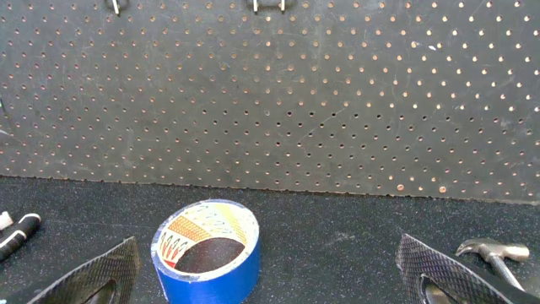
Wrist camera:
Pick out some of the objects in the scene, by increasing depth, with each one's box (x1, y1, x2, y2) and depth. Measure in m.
1. metal claw hammer: [456, 238, 529, 290], 0.255 m
2. blue tape roll: [151, 199, 260, 304], 0.278 m
3. black handled tool: [0, 214, 40, 262], 0.285 m
4. black pegboard: [0, 0, 540, 202], 0.301 m

